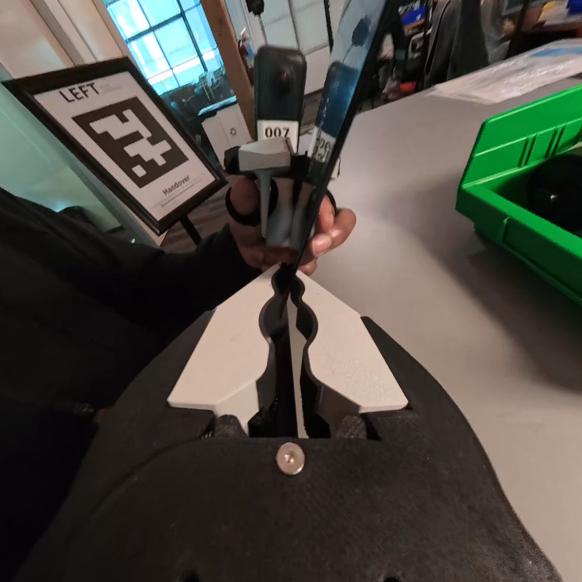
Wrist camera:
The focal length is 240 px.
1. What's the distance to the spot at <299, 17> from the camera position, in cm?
448.2
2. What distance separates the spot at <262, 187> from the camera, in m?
0.151
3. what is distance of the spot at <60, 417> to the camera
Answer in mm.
218
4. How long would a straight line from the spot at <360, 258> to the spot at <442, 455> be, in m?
0.247
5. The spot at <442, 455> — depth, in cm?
5.6
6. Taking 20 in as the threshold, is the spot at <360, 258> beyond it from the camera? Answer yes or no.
no
